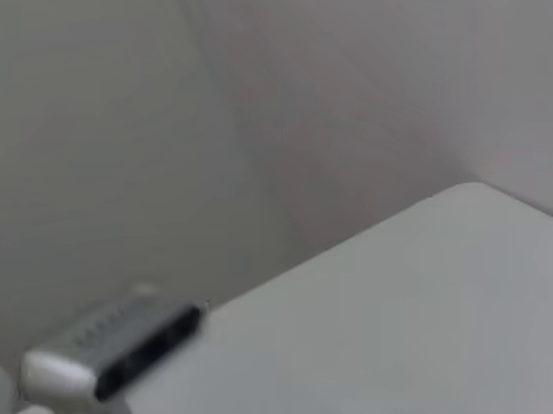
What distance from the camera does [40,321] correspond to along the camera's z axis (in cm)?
173.4

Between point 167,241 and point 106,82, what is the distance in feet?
1.039

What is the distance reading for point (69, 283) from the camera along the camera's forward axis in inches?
67.87

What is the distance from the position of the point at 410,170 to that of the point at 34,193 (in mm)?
787

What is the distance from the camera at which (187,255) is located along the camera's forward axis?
69.80 inches

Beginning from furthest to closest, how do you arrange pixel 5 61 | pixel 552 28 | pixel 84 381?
pixel 5 61 > pixel 552 28 > pixel 84 381

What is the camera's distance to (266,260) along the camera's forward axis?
1833 mm

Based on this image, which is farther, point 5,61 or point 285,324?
point 5,61

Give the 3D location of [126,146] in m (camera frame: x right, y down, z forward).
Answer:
(-0.255, -0.102, 1.653)

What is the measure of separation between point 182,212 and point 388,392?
1058 millimetres

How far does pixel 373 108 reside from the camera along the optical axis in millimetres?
1074

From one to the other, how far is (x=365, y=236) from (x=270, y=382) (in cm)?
21.2

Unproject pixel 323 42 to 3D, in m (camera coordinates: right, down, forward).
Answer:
(0.052, -0.181, 1.094)

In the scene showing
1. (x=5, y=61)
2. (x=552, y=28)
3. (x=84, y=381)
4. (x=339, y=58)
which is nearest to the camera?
(x=84, y=381)

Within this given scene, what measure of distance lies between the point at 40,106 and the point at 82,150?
10.2 centimetres

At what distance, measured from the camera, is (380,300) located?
828 mm

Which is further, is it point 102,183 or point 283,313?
point 102,183

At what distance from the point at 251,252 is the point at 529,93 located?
109.0 cm

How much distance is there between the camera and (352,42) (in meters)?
1.027

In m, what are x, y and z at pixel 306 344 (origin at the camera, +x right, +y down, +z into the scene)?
(0.025, 0.115, 0.810)

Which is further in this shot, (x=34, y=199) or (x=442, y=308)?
(x=34, y=199)

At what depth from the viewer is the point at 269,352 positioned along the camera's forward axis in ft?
2.682

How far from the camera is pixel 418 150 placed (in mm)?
1025
